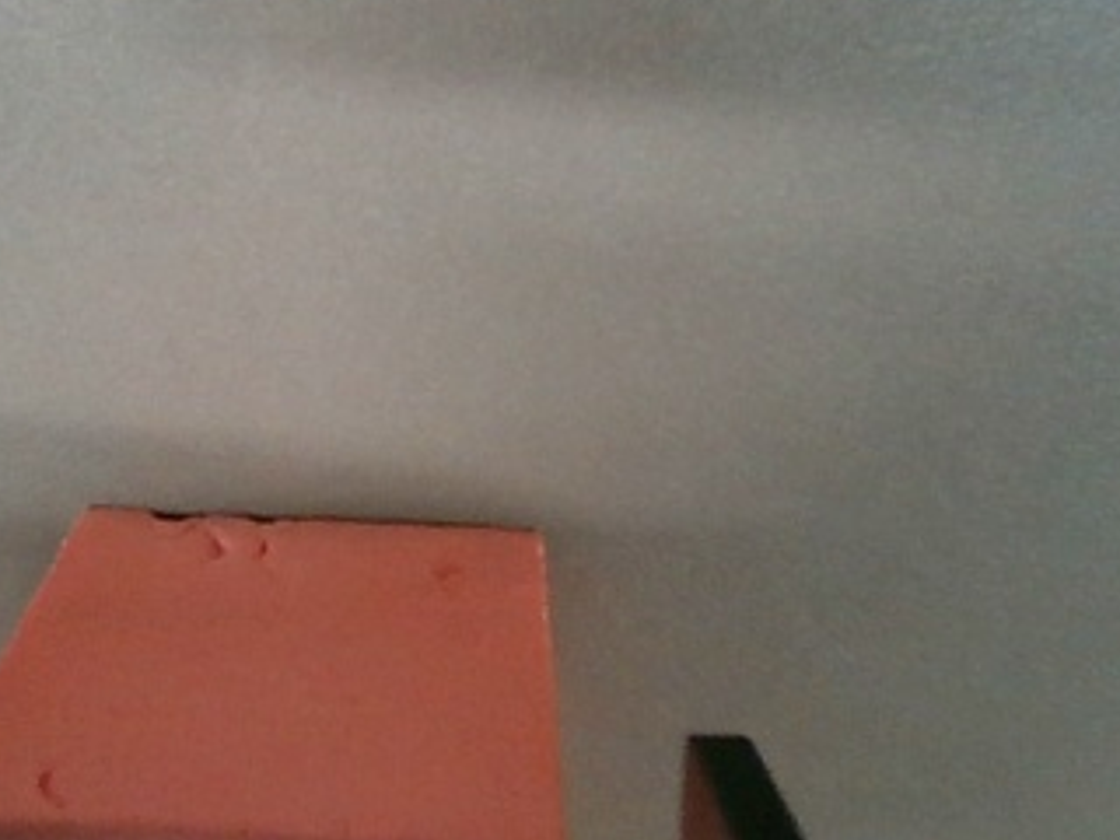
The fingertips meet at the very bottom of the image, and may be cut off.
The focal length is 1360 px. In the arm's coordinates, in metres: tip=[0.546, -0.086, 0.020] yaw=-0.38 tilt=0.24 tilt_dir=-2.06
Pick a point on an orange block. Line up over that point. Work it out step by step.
Orange block: at (271, 792)
Spot straight below the gripper: (318, 811)
Error right in the picture ≈ -0.002 m
Error up in the picture ≈ 0.024 m
Picture right, in the arm's axes = (cos(yaw), sin(yaw)) = (cos(-0.38), sin(-0.38)) = (0.929, -0.371)
Picture up, in the arm's axes = (-sin(yaw), cos(yaw)) = (0.371, 0.929)
Move = error right × picture right + error up × picture up = -0.002 × (0.929, -0.371) + 0.024 × (0.371, 0.929) = (0.007, 0.023) m
Goal = tip + move = (0.546, -0.086) + (0.007, 0.023) = (0.553, -0.063) m
Length of the move = √(0.007² + 0.023²) = 0.024 m
Lined up to begin with (within 0.02 m)? 0.024 ≥ 0.02, so no
